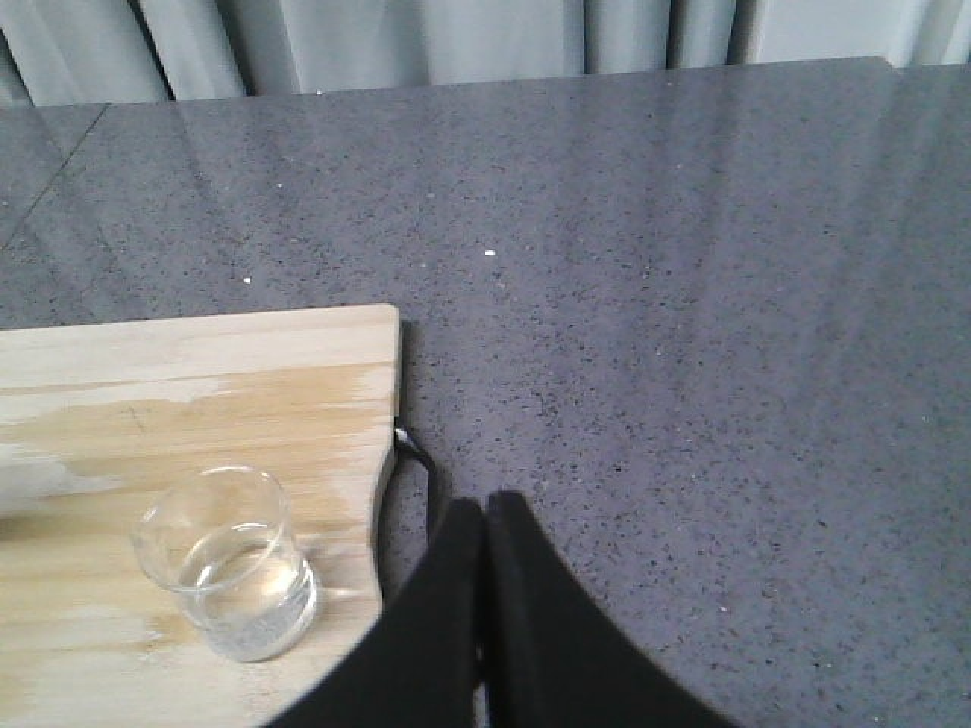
Would you say the thin black strap at x=414, y=452 is less than 10 centimeters from the gripper's fingertips?
(A) Yes (B) No
-> B
